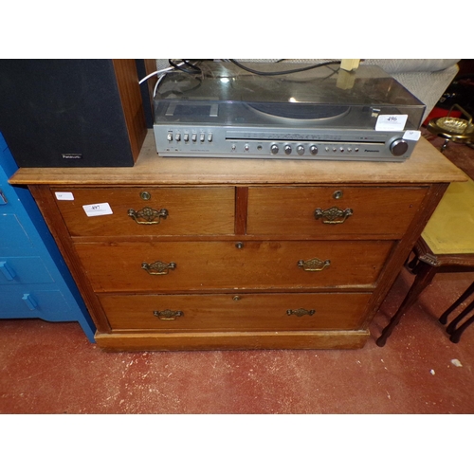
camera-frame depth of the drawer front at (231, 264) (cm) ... 105.3
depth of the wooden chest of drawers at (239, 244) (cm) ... 100.3
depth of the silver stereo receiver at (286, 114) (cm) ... 88.1
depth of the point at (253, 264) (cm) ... 105.9
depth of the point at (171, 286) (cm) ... 110.6
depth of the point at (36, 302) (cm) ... 122.4
